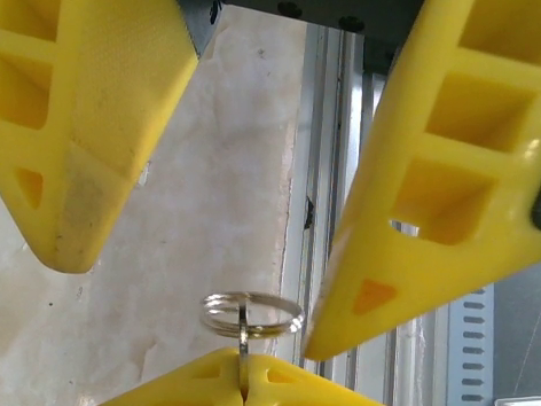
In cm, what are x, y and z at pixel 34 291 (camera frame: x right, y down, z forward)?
(-13.6, 5.1, 24.9)

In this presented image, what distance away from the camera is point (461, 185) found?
62 mm

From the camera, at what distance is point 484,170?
5.8 cm

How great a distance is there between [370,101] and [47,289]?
9.97 inches

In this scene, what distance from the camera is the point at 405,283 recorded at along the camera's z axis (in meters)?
0.062

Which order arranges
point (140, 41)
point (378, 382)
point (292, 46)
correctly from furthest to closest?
point (292, 46) → point (378, 382) → point (140, 41)

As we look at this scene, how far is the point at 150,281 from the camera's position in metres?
0.271

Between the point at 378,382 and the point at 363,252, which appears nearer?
the point at 363,252

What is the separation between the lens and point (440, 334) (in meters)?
0.327

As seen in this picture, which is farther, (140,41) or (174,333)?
(174,333)

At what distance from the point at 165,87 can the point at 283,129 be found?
218 mm

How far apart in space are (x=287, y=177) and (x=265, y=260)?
5.9cm

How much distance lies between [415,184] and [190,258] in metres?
0.230

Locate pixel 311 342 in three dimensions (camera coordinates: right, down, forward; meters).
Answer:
(0.006, 0.021, 0.067)

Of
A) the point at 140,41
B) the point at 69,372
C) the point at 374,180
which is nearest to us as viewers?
the point at 374,180

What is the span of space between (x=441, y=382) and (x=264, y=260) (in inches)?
6.13

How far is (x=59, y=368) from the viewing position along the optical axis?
0.247 m

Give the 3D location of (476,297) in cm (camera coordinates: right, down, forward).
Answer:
(15.2, 7.0, 34.1)

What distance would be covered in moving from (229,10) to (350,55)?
94mm

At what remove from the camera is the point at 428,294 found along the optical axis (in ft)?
0.202

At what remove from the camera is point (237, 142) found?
30.2 centimetres

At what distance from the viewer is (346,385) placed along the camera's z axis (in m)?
0.298

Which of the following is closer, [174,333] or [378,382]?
[174,333]
